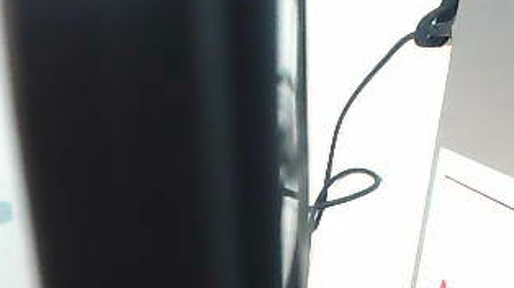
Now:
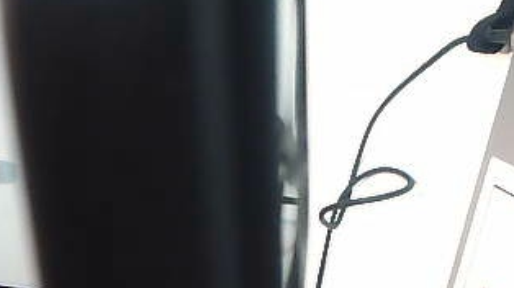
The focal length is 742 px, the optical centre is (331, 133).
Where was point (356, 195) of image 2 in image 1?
[331, 196]
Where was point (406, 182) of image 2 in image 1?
[374, 180]
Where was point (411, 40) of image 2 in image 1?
[368, 41]
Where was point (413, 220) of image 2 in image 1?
[381, 216]
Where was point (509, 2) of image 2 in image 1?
out of view
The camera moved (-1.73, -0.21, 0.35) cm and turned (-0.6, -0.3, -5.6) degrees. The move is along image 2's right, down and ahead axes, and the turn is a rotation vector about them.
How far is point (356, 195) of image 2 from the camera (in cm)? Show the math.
Same point in image 1: (331, 196)
Lens distortion: small
With the camera's turn undone = (331, 196) rotated by (0.6, 0.3, 5.6) degrees = (329, 188)
Disparity in x = 329 - 356 = -27 px
Pixels from centre = 329 - 331 = -2 px
Depth = (focal length * move right - pixels from centre * move ahead) / disparity = (742 * (-1.73) - (-2) * 0.35) / (-27) = (-1283.66 - (-0.7)) / (-27) = -1282.96 / (-27) = 47.5 cm
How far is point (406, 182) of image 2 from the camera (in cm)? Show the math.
Same point in image 1: (374, 180)
Lens distortion: small
With the camera's turn undone = (374, 180) rotated by (0.6, 0.3, 5.6) degrees = (373, 176)
Disparity in x = 373 - 406 = -33 px
Pixels from centre = 373 - 331 = 42 px
Depth = (focal length * move right - pixels from centre * move ahead) / disparity = (742 * (-1.73) - 42 * 0.35) / (-33) = (-1283.66 - 14.7) / (-33) = -1298.36 / (-33) = 39.3 cm
